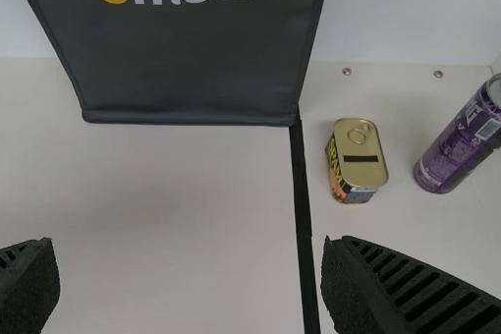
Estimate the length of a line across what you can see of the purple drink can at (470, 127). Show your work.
Physical span ~ 5.3 cm
Edges: (458, 113), (492, 152)
Apparent span = sqrt((492 - 458)**2 + (152 - 113)**2) = 52 px
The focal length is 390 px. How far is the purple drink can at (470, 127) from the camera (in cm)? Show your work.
Depth = focal length * physical span / apparent span = 390 * 5.3 / 52 = 39.8 cm
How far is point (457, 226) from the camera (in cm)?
48.0
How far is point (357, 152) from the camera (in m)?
0.466
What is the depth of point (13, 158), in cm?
51.3
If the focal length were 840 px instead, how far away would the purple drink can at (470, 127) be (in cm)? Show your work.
Depth = focal length * physical span / apparent span = 840 * 5.3 / 52 = 85.6 cm
